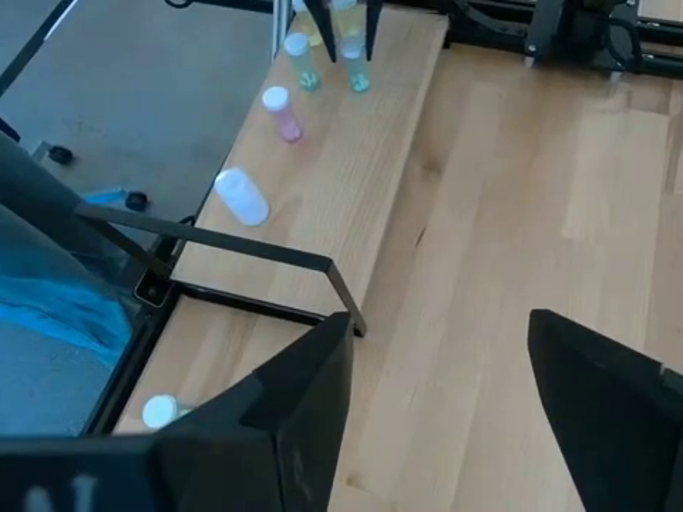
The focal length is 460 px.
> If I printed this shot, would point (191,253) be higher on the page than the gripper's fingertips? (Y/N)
Y.
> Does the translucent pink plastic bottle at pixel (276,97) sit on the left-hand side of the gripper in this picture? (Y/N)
Y.
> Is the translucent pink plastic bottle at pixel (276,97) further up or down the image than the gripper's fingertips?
In the image, the translucent pink plastic bottle at pixel (276,97) appears further up.
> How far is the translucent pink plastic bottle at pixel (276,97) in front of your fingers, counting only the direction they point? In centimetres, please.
Close to 38.9 cm.
